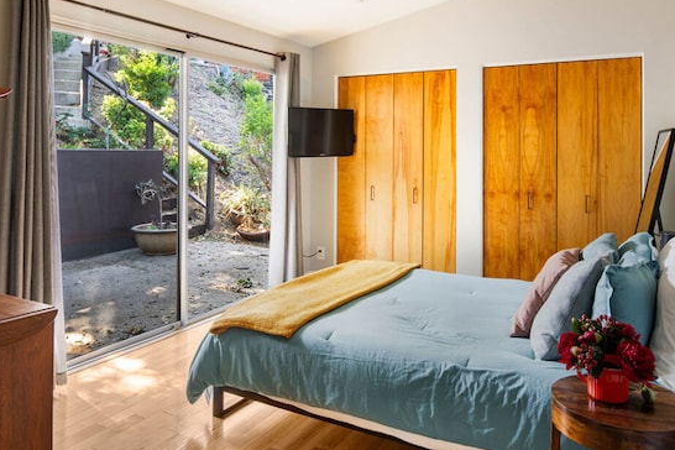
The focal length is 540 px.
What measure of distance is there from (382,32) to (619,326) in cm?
400

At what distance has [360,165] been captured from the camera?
5260 millimetres

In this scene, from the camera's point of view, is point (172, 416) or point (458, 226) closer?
point (172, 416)

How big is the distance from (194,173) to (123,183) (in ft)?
2.13

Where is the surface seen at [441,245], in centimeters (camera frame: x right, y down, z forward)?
(95, 18, 486)

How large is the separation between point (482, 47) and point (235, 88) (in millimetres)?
2152

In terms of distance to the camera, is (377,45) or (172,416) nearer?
(172,416)

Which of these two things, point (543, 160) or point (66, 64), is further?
point (543, 160)

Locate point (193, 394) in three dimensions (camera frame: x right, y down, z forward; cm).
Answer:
(-70, 83, 268)

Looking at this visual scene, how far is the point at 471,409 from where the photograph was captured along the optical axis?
6.51 feet

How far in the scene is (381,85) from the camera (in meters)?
5.07

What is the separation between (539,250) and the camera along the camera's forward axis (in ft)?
14.5

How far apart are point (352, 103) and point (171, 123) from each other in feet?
6.09

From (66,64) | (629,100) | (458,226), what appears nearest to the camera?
(66,64)

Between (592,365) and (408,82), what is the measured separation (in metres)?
3.76

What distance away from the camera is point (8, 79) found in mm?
2933

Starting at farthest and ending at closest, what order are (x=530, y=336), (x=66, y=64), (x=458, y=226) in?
(x=458, y=226) > (x=66, y=64) > (x=530, y=336)

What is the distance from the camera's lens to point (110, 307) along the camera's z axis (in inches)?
151

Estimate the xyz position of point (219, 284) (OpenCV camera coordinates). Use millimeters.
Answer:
(-1019, 518, 4727)

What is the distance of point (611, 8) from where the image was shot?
4.01m

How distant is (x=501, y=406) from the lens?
1936 mm

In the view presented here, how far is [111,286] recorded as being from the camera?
3835 mm

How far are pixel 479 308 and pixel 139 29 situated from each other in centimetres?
288
